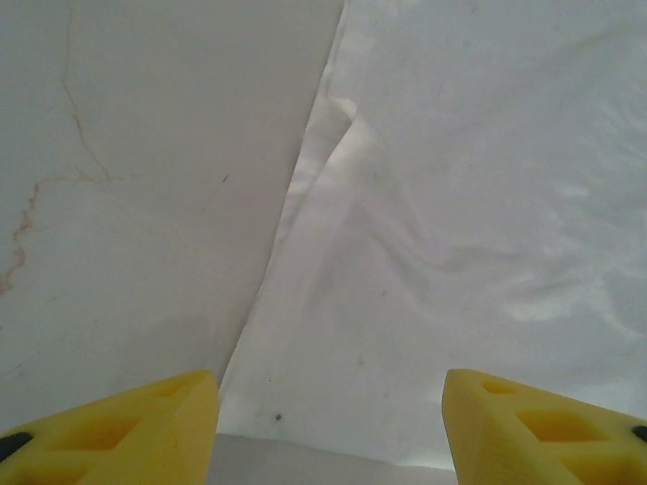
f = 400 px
**Is the pointing axis of your fingers within 3.2 cm of the shirt located at 455,202?
a. Yes b. No**
b

**Robot, how far forward along the gripper's pointing direction is the shirt located at 455,202 from your fingertips?
a. 3.4 cm b. 29.0 cm c. 7.0 cm d. 14.2 cm**
d

